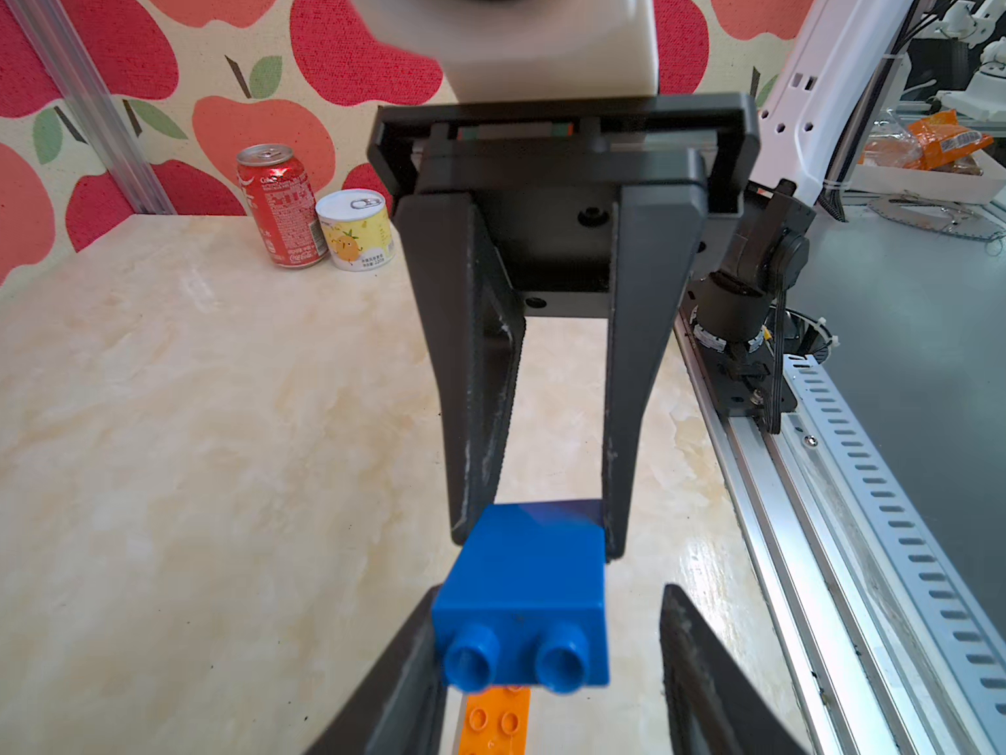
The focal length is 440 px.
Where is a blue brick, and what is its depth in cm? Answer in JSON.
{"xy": [519, 603], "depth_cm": 7.9}
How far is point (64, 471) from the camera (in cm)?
32.5
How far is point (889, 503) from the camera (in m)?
0.326
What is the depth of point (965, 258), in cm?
58.7
